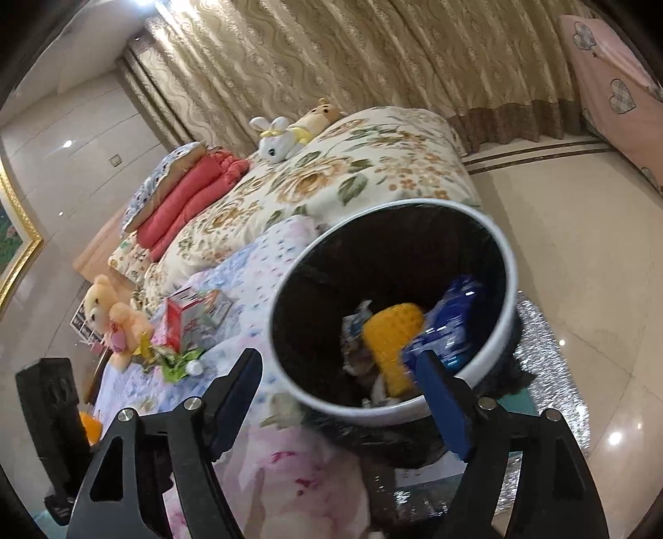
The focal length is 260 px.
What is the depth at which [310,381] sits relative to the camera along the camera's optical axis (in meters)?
0.190

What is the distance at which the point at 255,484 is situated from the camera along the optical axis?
0.476 ft

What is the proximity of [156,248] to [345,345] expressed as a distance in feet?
3.621

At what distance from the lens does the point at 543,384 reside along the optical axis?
282mm

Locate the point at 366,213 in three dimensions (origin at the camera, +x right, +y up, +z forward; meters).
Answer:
(0.030, 0.072, 0.251)

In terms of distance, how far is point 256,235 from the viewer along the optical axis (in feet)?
1.841

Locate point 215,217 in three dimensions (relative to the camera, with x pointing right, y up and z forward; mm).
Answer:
(-370, 205, 697)

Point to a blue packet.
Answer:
(451, 324)

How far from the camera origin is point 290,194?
501 mm

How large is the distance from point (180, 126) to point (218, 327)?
6.155ft

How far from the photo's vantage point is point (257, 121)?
2.392 feet

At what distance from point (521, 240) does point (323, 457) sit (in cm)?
87.7

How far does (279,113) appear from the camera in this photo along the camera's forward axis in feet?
4.299

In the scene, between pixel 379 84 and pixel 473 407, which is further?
pixel 379 84

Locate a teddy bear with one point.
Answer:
(111, 319)

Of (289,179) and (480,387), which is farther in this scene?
(289,179)

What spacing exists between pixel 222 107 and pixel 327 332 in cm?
174.9

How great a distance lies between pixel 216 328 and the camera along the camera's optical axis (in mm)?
329
